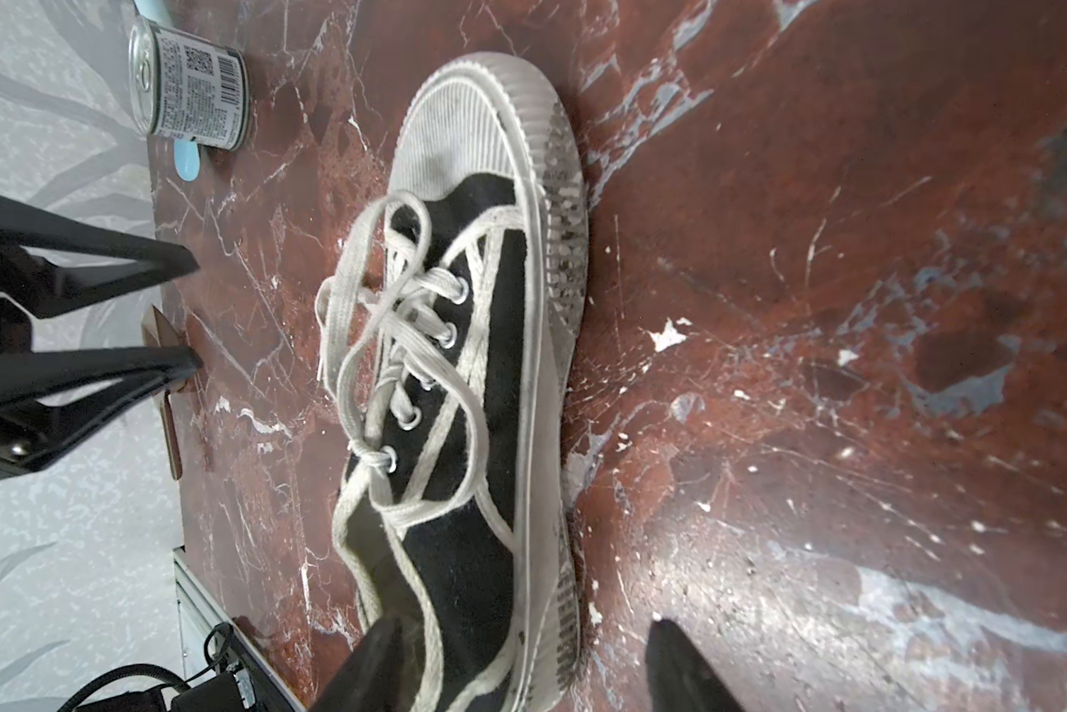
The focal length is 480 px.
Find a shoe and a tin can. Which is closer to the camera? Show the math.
Shoe: at (447, 517), depth ≈ 15.0 cm
Tin can: at (188, 77), depth ≈ 35.3 cm
Comparison: 15.0 < 35.3
Closer: shoe
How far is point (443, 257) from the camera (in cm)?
17.0
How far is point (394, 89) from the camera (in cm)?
25.6
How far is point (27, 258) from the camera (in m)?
0.199
